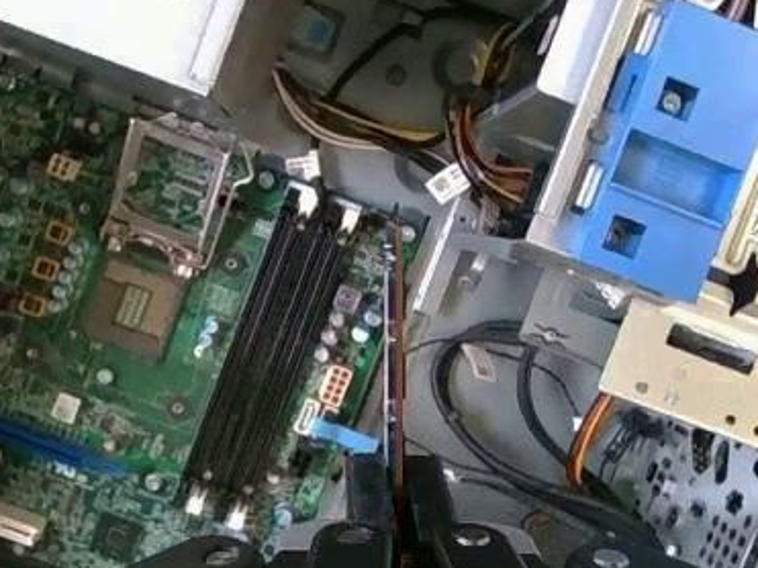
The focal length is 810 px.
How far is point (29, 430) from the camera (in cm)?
38.6
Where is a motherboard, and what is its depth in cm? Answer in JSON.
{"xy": [117, 358], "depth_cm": 39.0}
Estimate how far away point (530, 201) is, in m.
0.368
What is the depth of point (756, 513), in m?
0.313
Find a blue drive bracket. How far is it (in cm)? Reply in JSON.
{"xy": [689, 103], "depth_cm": 23.7}
